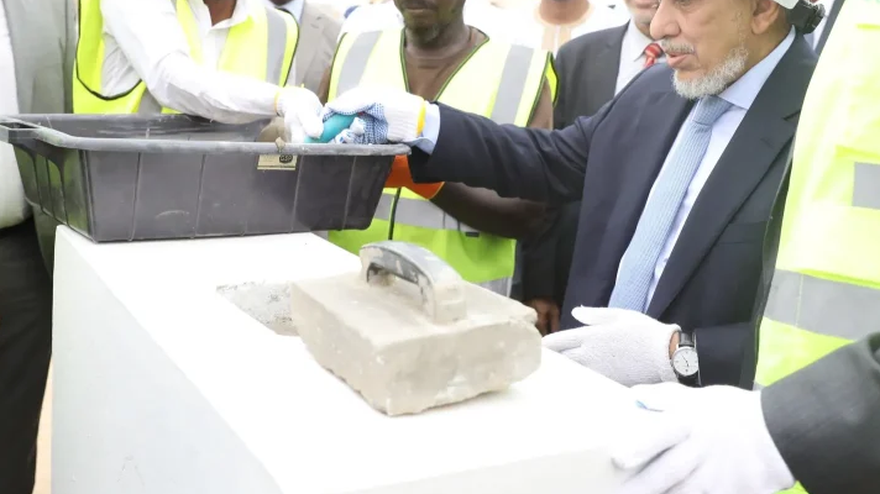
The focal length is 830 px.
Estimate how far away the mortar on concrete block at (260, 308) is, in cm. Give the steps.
Edges: (216, 291), (290, 291)
Actual span ≈ 10.4 cm
Span in the image = 290 - 216 = 74 px
Depth = focal length × actual span / span in the image = 830 × 10.4 / 74 = 116.6 cm
